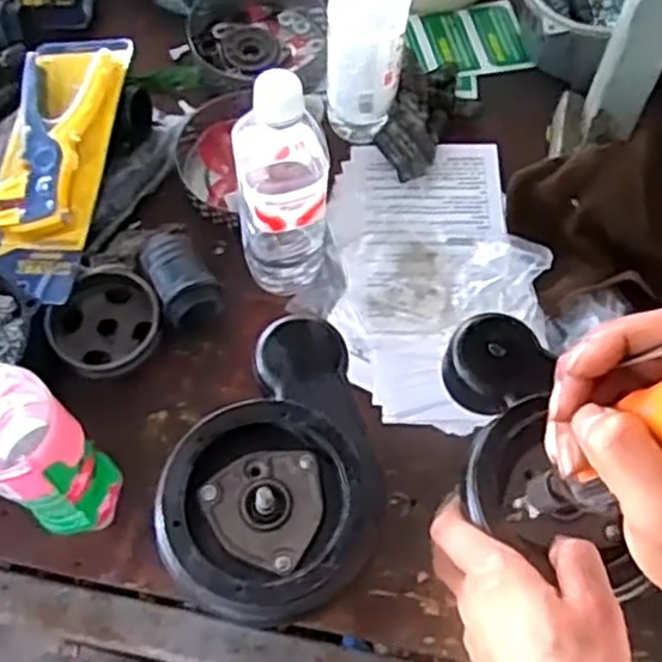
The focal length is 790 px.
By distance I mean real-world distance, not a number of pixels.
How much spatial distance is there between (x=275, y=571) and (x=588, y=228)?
1.385 ft

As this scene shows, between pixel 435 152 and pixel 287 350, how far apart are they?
0.338 meters

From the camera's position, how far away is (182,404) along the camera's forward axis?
25.36 inches

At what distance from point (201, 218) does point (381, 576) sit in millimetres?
354

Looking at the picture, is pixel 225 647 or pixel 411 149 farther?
pixel 411 149

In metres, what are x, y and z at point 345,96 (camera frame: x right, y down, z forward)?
(0.013, -0.209, 0.704)

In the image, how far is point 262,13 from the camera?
82.9 cm

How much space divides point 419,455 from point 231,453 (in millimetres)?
222

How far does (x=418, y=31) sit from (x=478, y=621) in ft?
1.992

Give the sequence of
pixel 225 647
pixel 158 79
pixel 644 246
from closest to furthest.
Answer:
1. pixel 225 647
2. pixel 644 246
3. pixel 158 79

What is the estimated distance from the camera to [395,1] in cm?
63.5

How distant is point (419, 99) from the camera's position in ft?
2.365

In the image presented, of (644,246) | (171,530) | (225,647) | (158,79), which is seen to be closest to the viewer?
(171,530)

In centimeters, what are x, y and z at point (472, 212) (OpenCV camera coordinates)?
(12.8, -10.7, 71.3)

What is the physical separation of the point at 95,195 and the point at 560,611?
1.672 ft

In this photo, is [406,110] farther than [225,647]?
Yes

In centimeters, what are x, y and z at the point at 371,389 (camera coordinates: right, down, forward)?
(3.3, 4.8, 65.1)

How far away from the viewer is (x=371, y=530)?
43.1 centimetres

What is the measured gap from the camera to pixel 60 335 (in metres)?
0.654

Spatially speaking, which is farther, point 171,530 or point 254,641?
point 254,641

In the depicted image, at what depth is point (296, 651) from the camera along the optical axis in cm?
57.4

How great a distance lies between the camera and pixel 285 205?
22.55 inches

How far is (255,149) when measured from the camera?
54.9 centimetres
